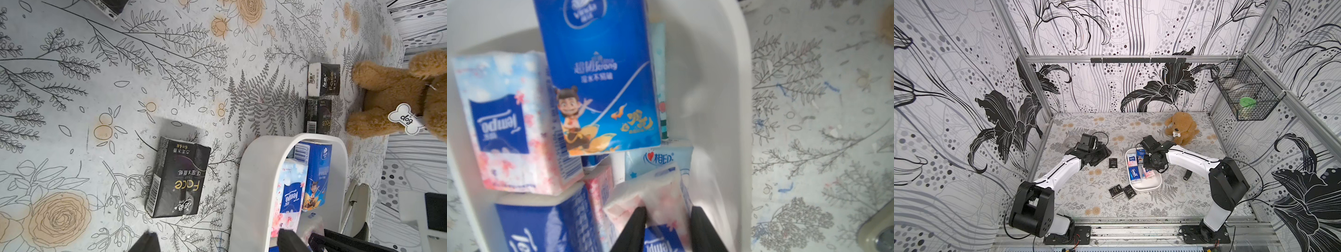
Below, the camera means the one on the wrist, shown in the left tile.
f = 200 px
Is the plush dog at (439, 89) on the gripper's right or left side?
right
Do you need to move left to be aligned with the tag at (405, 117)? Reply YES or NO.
NO
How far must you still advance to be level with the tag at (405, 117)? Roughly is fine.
268 millimetres
